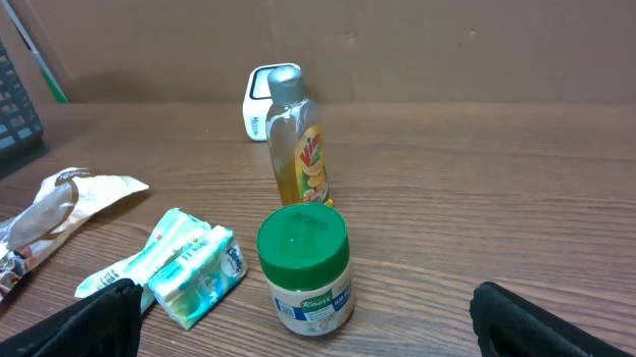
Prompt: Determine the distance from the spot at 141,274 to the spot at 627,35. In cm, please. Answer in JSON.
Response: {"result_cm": 67.1}

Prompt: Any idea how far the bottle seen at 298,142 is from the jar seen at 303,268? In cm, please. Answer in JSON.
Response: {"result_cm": 12.9}

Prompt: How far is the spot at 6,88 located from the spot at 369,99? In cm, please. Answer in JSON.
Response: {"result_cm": 61.9}

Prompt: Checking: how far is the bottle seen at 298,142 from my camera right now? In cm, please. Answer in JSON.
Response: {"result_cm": 30.1}

